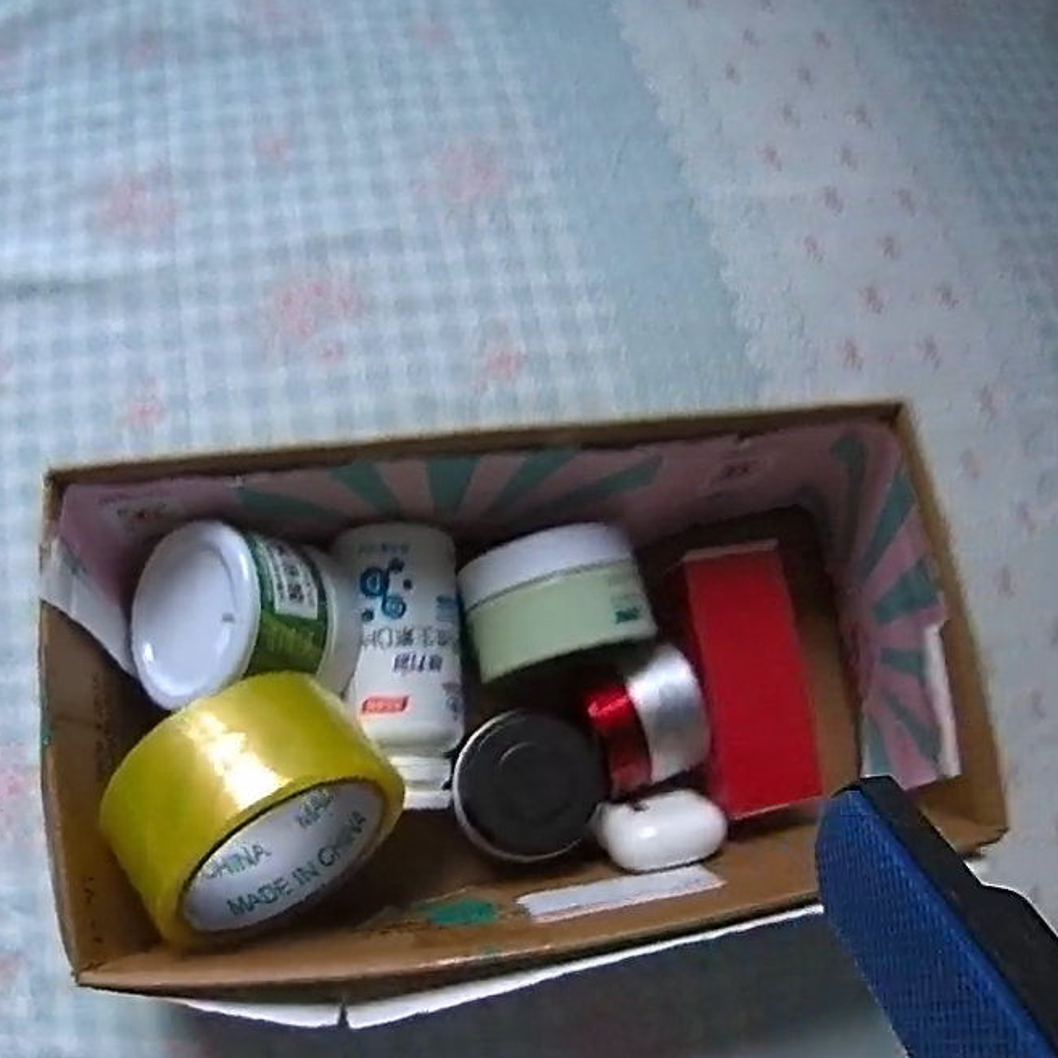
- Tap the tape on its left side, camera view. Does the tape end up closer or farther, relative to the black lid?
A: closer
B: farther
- A
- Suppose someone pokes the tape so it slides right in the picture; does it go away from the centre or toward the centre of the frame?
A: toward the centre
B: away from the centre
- A
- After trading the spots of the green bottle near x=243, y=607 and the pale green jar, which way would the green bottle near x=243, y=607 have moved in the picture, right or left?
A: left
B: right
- B
